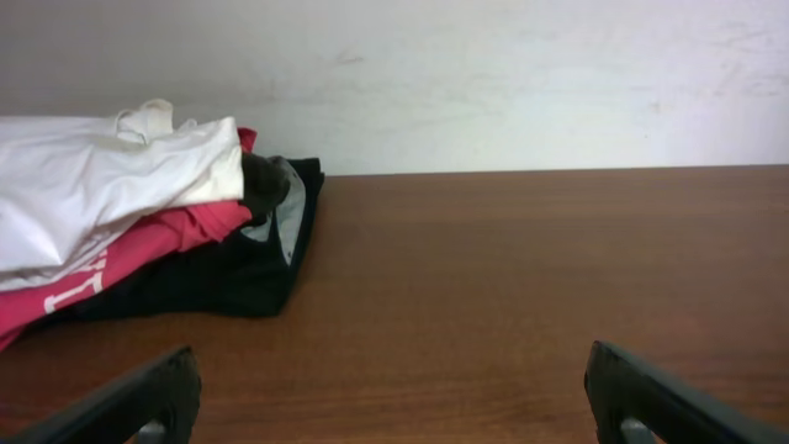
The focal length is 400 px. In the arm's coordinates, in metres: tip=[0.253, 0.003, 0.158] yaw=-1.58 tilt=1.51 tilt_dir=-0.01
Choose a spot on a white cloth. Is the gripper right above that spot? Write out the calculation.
White cloth: pixel (94, 172)
Where the gripper would land: below the image
Offset right in the image ≈ -0.229 m
Offset up in the image ≈ 0.213 m
Image right, in the arm's axes = (cos(yaw), sin(yaw)) = (cos(-1.58), sin(-1.58)) = (-0.009, -1.000)
Image up, in the arm's axes = (-sin(yaw), cos(yaw)) = (1.000, -0.009)
Move = offset right · image right + offset up · image up = -0.229 · (-0.009, -1.000) + 0.213 · (1.000, -0.009) = (0.215, 0.227) m
Target = tip + move = (0.253, 0.003) + (0.215, 0.227) = (0.468, 0.230) m
Distance to move = √(0.215² + 0.227²) = 0.313 m
Lined up (within 0.02 m)? 0.313 ≥ 0.02, so no
